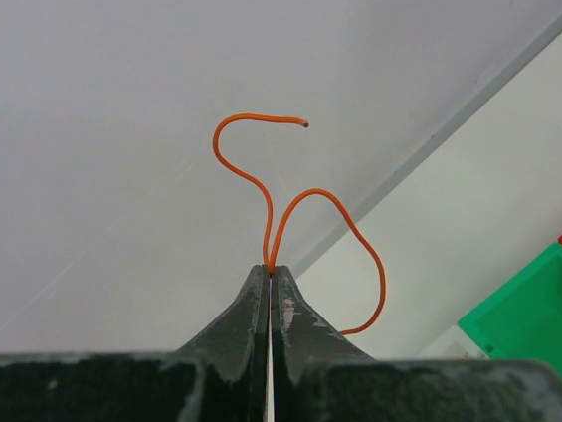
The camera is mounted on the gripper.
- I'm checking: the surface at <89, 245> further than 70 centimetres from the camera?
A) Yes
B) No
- B)
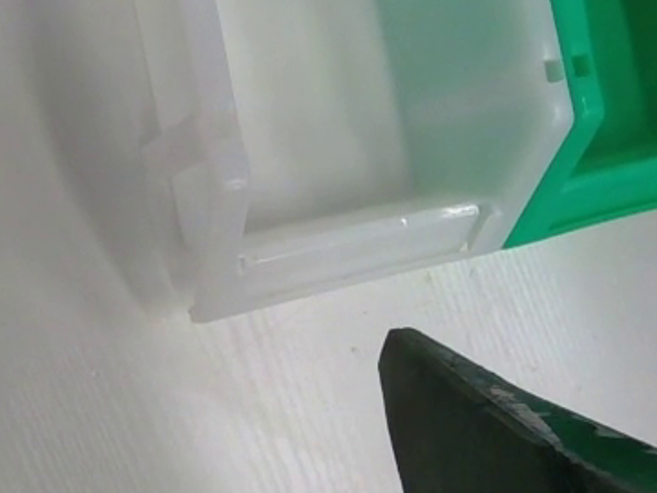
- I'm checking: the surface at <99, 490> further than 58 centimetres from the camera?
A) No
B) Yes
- A)
